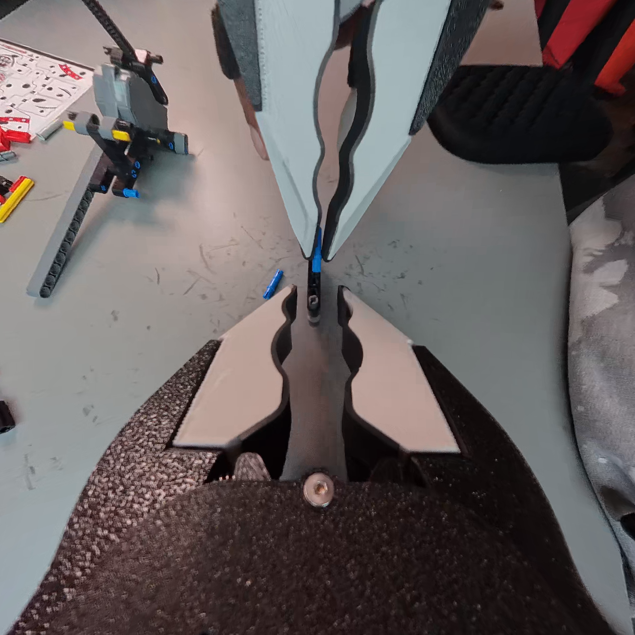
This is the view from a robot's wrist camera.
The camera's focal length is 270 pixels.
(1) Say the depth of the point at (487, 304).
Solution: About 19.5 centimetres.
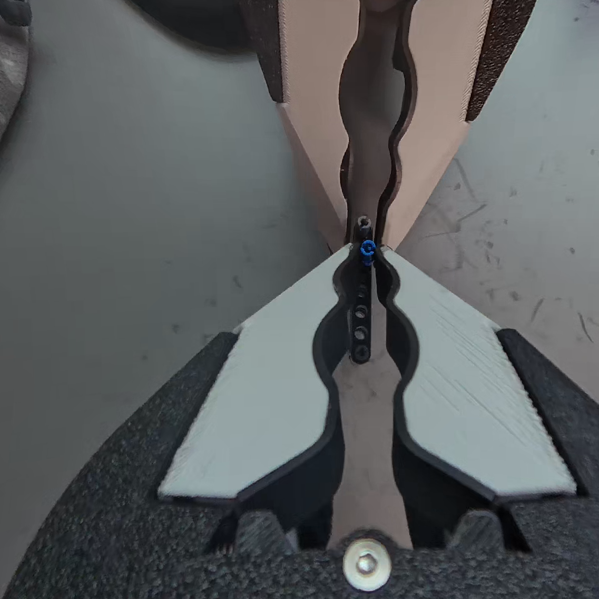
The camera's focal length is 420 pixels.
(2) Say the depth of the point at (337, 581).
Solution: About 5.1 centimetres.
